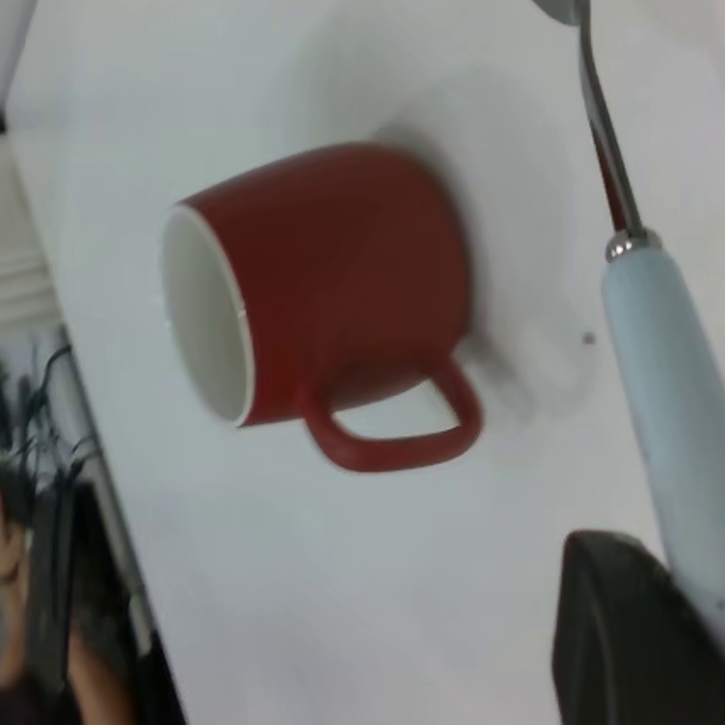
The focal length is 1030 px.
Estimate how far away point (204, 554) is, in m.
0.737
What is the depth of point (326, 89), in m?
0.409
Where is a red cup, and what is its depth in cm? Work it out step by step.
Position in the image: (316, 270)
Edge pixels: (297, 157), (346, 467)
Size in pixels = sqrt((346 - 297)**2 + (467 - 157)**2) = 314 px
Actual size ~ 10.7 cm
Depth = focal length * actual size / size in pixels = 1030 * 10.7 / 314 = 35.1 cm
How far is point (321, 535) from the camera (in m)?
0.536
